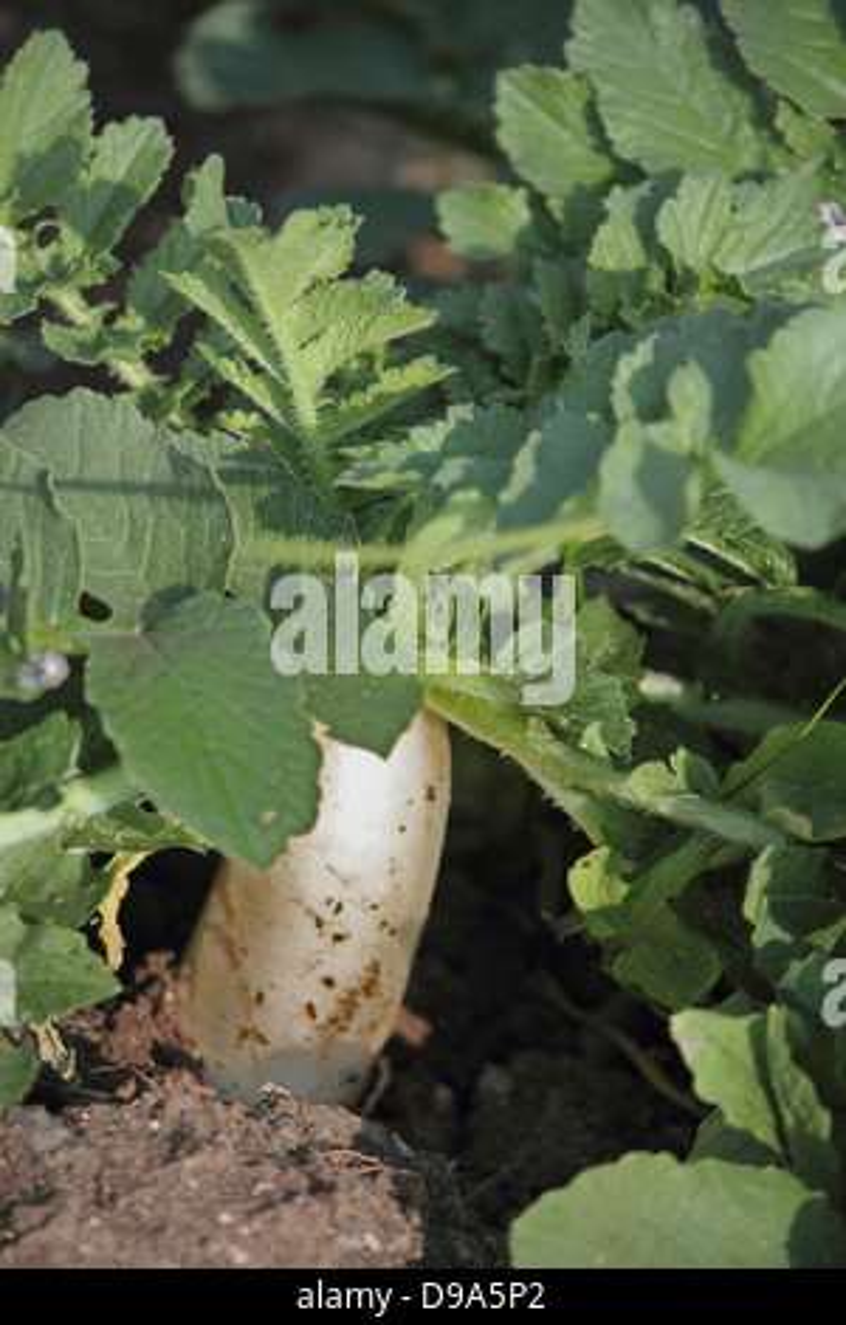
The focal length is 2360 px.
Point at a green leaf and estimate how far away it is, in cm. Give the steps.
Location: (305, 325)
Edge pixels: (207, 181), (370, 421)
Apparent span = sqrt((370 - 207)^2 + (421 - 181)^2) = 290 px
True span: about 9.5 cm
Depth = focal length * true span / apparent span = 2360 * 9.5 / 290 = 77.3 cm
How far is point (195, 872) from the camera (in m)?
0.939
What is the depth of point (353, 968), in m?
0.829
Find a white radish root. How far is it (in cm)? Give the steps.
Location: (322, 928)
Edge pixels: (232, 1098), (435, 714)
Apparent span = sqrt((435 - 232)^2 + (1098 - 714)^2) = 434 px
True span: about 15.2 cm
Depth = focal length * true span / apparent span = 2360 * 15.2 / 434 = 82.7 cm
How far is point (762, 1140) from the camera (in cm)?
69.7
